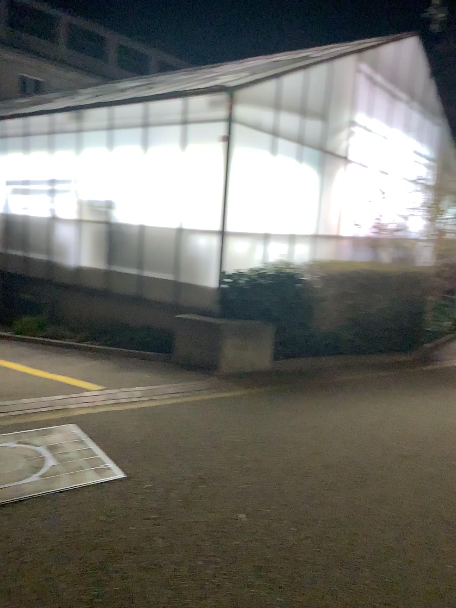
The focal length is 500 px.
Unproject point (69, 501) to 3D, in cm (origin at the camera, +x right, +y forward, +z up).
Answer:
(-99, 315, -127)

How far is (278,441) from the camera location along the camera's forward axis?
4410mm

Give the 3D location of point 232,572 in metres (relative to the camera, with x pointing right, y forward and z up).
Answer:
(0.03, 2.61, -1.42)

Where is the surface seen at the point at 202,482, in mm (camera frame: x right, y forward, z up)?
(-179, 3570, -1309)

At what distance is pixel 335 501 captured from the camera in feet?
11.3

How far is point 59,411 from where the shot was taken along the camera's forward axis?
4.45 meters

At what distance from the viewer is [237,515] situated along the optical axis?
316 cm

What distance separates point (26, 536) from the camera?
2762 millimetres

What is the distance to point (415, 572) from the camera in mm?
2740

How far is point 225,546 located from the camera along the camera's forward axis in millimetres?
2828

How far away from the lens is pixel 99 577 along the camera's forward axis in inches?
98.0

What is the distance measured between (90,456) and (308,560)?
1.79m

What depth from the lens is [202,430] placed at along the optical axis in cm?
453

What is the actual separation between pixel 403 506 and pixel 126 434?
2221 mm
